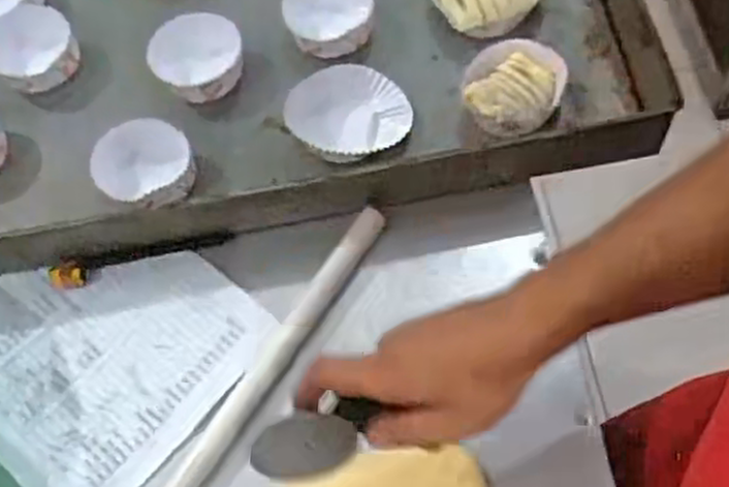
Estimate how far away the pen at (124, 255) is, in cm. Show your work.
Edges: (47, 276), (230, 241)
True size parallel to the image plane ≈ 14.8 cm
Size in the image = √((230 - 47)² + (276 - 241)²) = 186 px
Focal length ≈ 780 px
Depth = focal length · true size / size in the image = 780 · 14.8 / 186 = 62.1 cm
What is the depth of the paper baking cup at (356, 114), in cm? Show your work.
Edges: (282, 114), (414, 114)
True size parallel to the image plane ≈ 11.0 cm
Size in the image = 414 - 282 = 132 px
Depth = focal length · true size / size in the image = 780 · 11.0 / 132 = 65.0 cm
